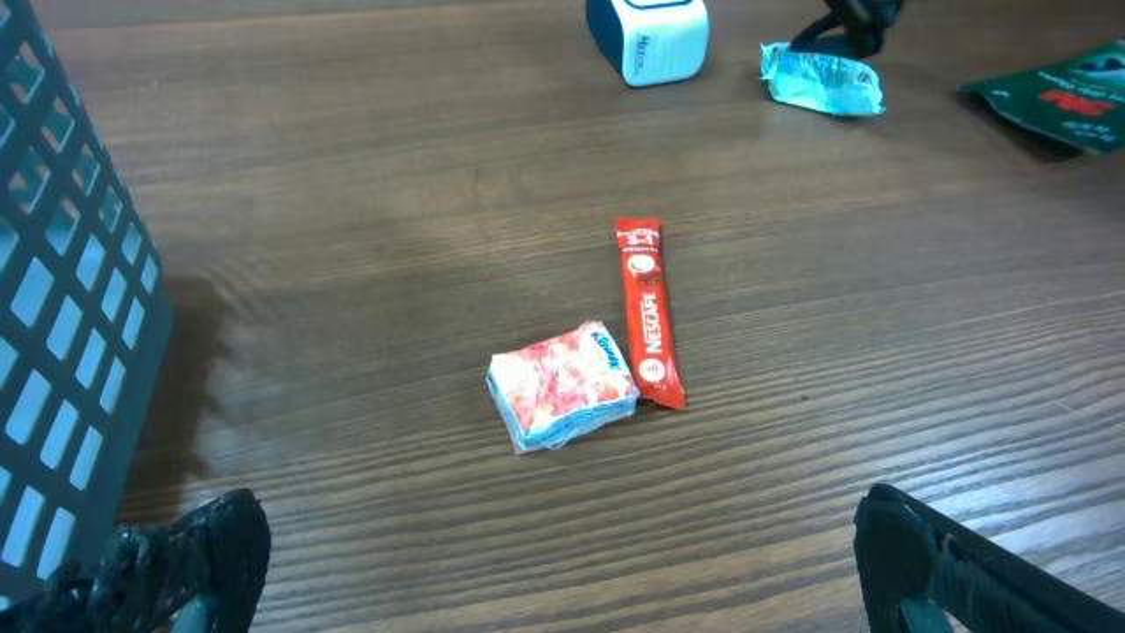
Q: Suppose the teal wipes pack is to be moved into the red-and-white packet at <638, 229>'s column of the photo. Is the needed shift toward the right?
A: no
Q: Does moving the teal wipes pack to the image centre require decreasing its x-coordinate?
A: yes
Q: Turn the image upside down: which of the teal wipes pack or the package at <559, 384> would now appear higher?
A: the package
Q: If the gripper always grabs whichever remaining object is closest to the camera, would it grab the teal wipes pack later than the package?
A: yes
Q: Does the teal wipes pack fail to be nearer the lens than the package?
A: yes
